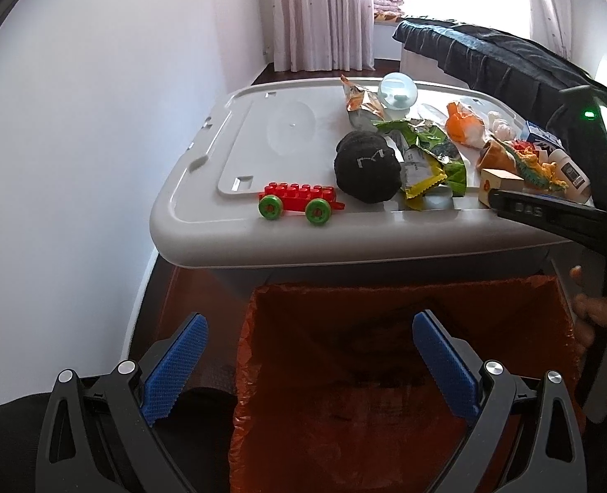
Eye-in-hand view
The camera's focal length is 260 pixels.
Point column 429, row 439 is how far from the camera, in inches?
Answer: roughly 12.6 in
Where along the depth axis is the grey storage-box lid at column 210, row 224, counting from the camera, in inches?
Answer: roughly 8.6 in
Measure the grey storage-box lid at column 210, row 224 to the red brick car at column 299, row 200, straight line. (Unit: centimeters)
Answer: roughly 8.4 cm
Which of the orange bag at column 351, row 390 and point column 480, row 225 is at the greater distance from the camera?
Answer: the orange bag at column 351, row 390
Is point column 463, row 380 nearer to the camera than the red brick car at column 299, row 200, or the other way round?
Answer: point column 463, row 380
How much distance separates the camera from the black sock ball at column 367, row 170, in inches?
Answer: roughly 7.4 in
